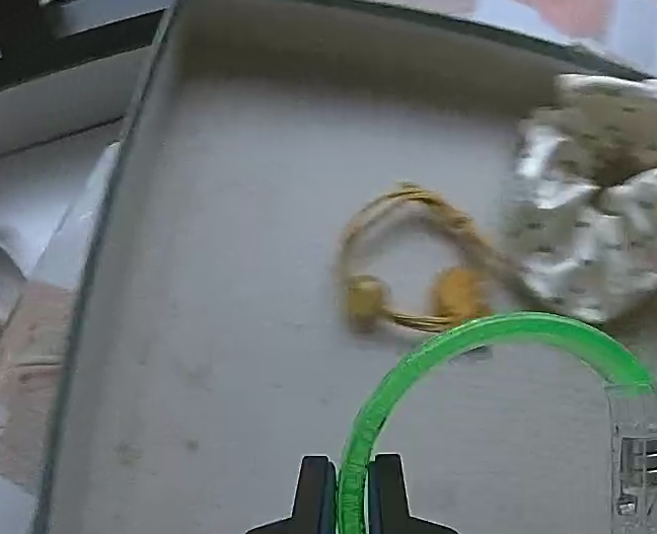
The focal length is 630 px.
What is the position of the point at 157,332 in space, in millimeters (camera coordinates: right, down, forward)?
(-54, 20, 194)

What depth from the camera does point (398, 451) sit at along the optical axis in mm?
186

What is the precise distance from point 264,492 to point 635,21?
0.276m

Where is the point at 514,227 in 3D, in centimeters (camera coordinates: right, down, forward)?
(6.2, -1.4, 20.4)

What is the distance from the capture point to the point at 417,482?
0.601 ft

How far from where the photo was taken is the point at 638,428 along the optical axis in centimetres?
12.5

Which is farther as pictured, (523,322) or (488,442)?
(488,442)

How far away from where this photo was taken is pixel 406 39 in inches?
8.45

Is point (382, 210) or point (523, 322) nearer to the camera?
point (523, 322)

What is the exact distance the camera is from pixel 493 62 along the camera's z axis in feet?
0.715

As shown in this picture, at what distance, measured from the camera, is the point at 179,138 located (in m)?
0.218

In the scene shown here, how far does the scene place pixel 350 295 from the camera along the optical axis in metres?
0.195

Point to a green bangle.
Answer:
[510,331]

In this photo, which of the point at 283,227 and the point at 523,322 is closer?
the point at 523,322

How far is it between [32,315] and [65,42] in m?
0.628

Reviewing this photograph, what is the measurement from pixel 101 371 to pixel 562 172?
0.166m

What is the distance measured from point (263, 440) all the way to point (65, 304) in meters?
0.084

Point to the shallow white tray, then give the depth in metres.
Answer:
(186, 189), 0.211 metres

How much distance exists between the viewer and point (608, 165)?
0.209 meters
